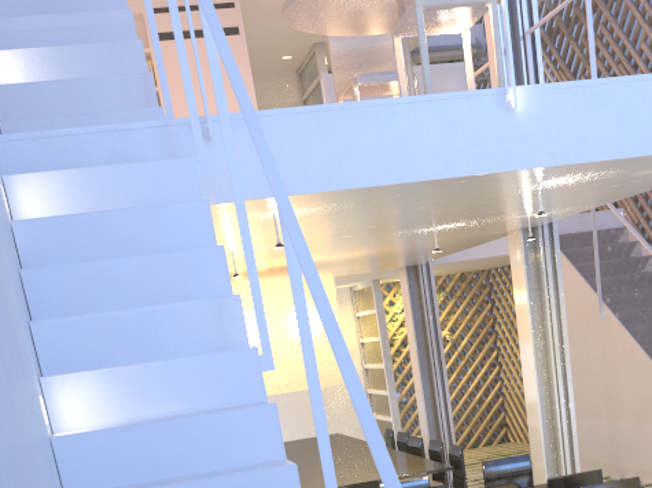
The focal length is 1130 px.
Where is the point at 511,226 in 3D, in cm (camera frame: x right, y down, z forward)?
(69, -7, 460)

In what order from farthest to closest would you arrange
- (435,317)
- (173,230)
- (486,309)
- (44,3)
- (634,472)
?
(486,309)
(435,317)
(634,472)
(44,3)
(173,230)

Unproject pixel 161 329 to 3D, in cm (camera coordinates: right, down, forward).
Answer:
(-29, 15, 217)

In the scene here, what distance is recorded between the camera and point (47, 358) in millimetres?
2126

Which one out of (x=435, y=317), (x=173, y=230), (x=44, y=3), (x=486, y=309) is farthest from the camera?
(x=486, y=309)

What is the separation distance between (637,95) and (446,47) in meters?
5.78

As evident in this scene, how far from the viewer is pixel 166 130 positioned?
2.65 meters

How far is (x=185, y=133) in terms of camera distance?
8.72 feet

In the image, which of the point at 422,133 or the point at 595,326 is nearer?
the point at 422,133

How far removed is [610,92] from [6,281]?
153cm

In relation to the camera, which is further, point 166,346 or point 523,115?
point 523,115

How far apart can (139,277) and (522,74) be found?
282 centimetres

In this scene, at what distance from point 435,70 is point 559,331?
3.52ft

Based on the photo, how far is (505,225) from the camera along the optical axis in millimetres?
4483

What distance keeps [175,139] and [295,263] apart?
104 cm

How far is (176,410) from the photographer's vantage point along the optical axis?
6.71 ft

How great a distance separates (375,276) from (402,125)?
4.53m

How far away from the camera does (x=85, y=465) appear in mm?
1902

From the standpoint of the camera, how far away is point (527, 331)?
186 inches

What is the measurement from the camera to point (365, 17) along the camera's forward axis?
353 cm

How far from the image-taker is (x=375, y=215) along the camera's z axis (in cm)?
341

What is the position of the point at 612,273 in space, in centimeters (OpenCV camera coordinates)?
(156, 12, 656)
